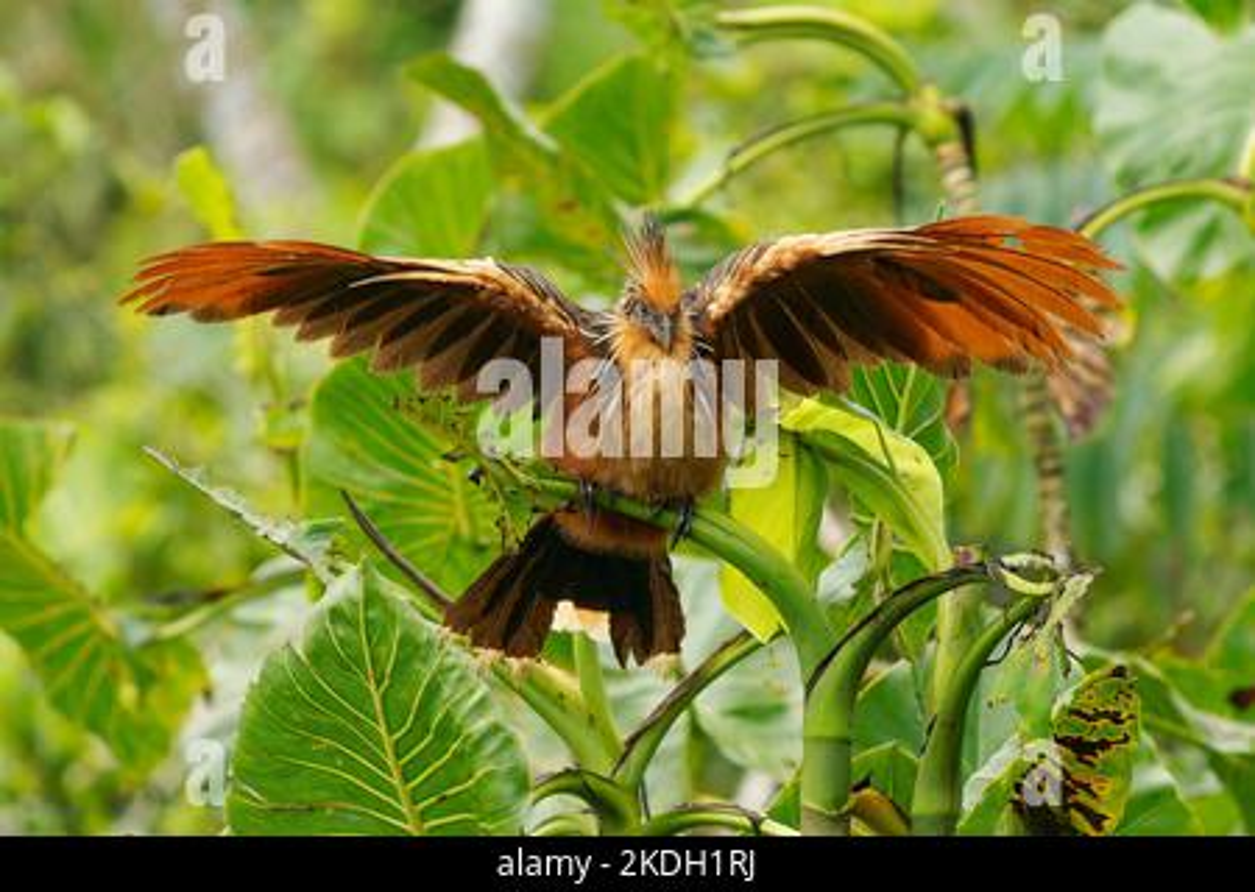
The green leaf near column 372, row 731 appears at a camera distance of 267 cm.
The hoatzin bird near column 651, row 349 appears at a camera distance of 281 cm.
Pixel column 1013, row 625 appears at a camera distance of 258 cm.
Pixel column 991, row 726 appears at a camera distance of 306 cm.
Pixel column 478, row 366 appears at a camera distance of 280 cm.
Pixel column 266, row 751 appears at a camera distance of 268 cm.
